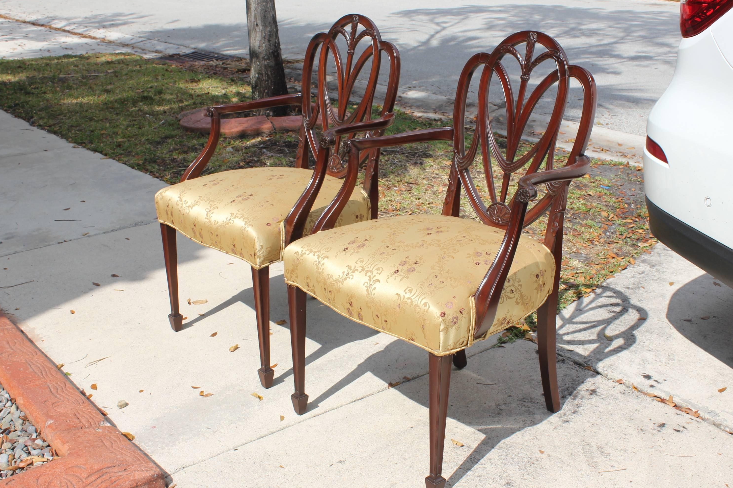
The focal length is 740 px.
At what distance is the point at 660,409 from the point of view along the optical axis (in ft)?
8.40

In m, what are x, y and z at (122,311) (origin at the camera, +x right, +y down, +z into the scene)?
(-1.08, 0.30, 3.31)

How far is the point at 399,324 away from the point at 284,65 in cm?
659

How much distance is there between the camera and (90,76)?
7.95m

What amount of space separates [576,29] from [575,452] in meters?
9.22

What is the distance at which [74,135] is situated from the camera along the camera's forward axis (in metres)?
5.85

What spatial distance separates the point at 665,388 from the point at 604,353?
0.95ft

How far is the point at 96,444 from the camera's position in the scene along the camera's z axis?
2350 millimetres

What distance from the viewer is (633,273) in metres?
3.56

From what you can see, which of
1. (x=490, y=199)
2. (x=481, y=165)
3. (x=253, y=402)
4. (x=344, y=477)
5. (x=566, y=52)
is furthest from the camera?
(x=566, y=52)

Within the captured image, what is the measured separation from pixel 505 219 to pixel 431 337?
74 cm

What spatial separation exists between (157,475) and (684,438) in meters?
1.66

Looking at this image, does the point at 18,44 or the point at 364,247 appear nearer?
the point at 364,247

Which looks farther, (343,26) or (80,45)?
(80,45)

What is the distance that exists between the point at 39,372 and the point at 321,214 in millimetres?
1185

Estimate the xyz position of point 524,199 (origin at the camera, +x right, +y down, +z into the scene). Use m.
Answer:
(0.44, -0.12, 2.05)

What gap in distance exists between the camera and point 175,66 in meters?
8.53

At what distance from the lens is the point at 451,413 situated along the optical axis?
2597 mm

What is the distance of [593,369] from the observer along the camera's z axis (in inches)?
111

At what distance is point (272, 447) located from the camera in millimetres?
2411

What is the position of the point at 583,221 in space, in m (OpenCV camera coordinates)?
(1.22, -0.13, 4.16)

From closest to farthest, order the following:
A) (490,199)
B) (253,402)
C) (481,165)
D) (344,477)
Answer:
1. (344,477)
2. (253,402)
3. (490,199)
4. (481,165)

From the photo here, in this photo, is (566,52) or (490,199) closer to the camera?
(490,199)
